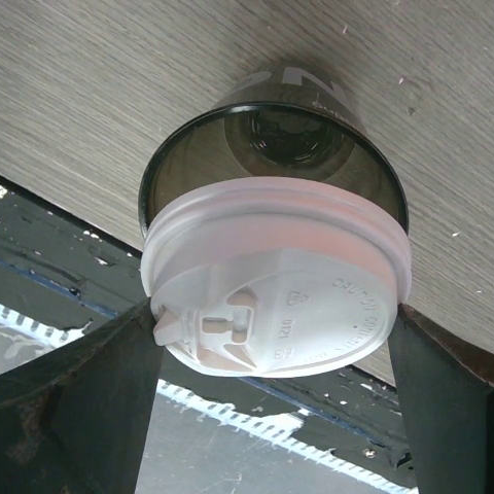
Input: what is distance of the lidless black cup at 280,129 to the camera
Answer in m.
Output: 0.148 m
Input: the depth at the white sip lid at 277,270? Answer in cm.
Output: 11.4 cm
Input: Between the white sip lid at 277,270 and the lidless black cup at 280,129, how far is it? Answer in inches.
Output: 2.2 in
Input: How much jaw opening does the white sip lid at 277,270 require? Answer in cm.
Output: 7.9 cm
